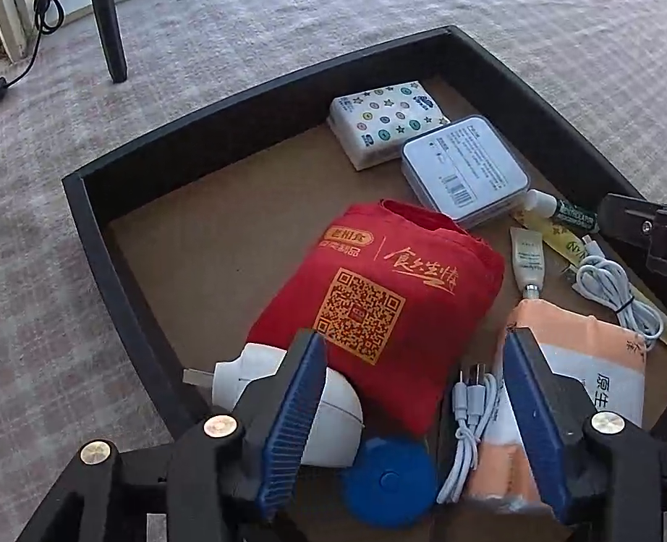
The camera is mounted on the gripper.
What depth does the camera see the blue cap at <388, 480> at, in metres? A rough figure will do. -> approx. 0.20 metres
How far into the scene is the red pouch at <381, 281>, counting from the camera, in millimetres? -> approx. 215 millimetres
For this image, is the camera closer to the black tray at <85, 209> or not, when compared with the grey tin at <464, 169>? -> yes
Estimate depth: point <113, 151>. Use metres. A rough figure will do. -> approx. 0.24 metres
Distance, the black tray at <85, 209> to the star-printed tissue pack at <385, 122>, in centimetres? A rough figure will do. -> approx. 20 centimetres
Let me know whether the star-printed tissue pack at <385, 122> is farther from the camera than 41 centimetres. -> no
